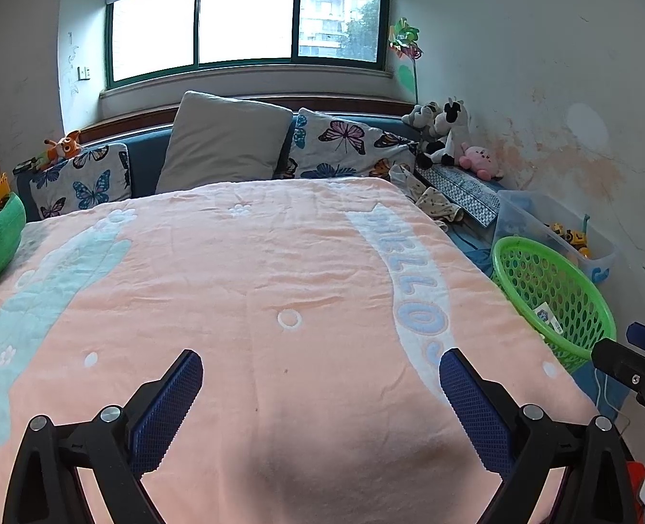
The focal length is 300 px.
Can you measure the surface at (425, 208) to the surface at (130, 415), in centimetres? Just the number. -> 121.5
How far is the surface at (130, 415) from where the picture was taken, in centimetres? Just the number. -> 6.2
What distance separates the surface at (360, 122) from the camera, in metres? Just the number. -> 1.338
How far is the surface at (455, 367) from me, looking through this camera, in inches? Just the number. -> 3.7
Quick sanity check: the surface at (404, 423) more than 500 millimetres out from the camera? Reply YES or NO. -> NO
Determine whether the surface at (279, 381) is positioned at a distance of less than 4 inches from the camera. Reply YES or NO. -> NO
